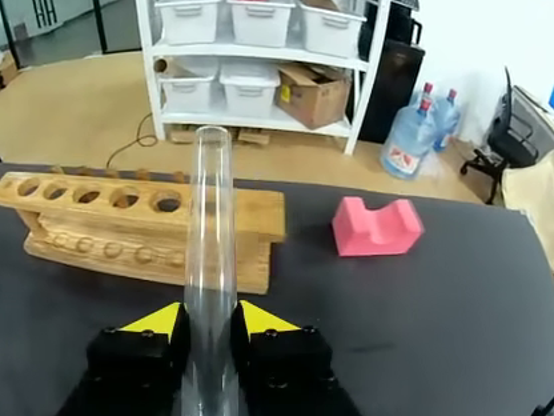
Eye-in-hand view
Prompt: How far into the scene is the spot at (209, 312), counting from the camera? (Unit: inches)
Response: About 4.0 inches.

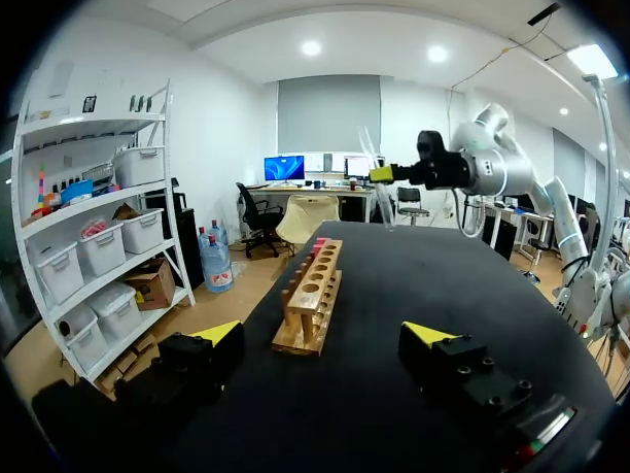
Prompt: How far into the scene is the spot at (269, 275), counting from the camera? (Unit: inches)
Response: About 80.4 inches.

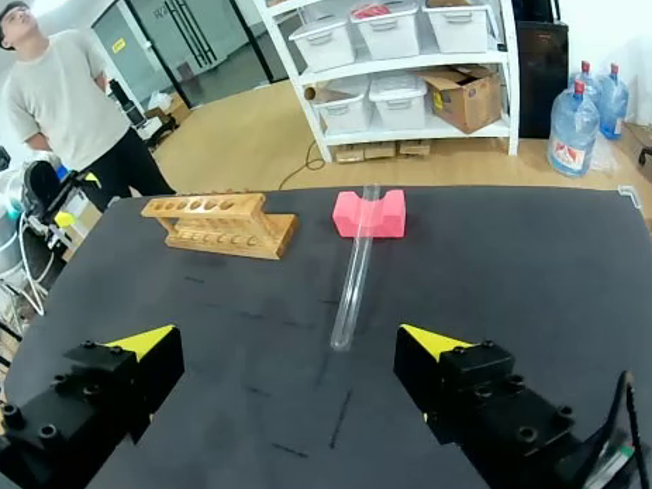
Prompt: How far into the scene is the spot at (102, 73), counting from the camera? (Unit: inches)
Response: About 33.2 inches.

